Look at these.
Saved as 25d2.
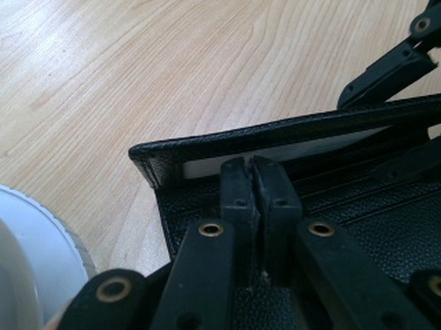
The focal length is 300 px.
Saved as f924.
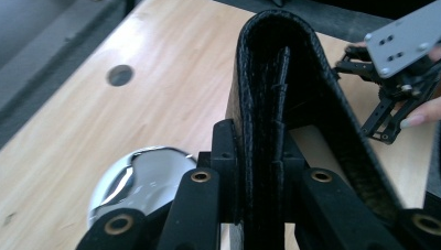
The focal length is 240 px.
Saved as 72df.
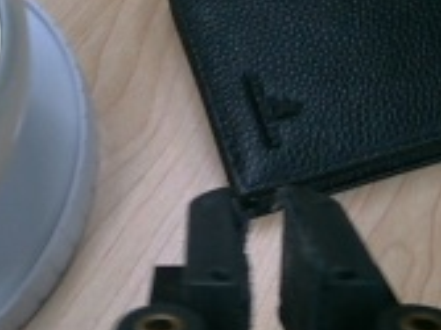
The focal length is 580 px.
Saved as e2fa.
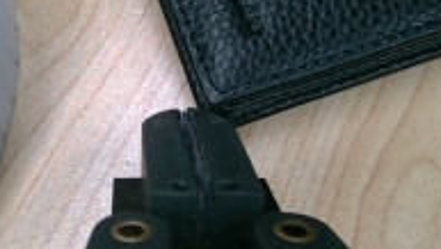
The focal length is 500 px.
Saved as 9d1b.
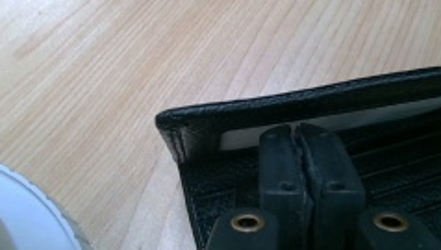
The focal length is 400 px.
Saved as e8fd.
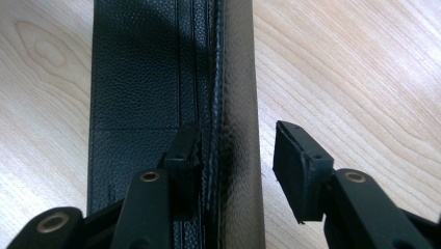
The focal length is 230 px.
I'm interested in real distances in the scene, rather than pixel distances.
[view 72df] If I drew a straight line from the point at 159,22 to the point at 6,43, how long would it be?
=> 9.7 centimeters.
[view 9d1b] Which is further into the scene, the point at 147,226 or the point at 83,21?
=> The point at 83,21.
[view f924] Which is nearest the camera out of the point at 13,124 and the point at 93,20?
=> The point at 13,124.
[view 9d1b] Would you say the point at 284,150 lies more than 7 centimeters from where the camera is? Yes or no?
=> Yes.
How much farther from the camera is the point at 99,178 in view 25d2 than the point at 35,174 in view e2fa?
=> 6.1 centimeters.
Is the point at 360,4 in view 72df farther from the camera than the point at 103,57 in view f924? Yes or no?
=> No.
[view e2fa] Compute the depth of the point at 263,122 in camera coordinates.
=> 12.4 centimeters.
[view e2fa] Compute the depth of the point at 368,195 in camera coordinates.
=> 12.0 centimeters.
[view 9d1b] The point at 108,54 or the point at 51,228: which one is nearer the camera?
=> The point at 51,228.
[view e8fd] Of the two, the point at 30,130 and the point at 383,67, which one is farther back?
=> The point at 383,67.
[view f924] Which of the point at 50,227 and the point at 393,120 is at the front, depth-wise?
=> The point at 393,120.
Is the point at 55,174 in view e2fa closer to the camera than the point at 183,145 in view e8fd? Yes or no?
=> No.
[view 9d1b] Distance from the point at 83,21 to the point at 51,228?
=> 11.5 centimeters.
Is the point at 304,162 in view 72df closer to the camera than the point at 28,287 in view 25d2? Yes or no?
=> No.
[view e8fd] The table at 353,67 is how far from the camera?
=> 16.6 centimeters.
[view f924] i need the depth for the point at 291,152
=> 8.1 centimeters.
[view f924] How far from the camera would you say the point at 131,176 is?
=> 23.9 centimeters.
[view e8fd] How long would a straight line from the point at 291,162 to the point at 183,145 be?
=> 4.0 centimeters.
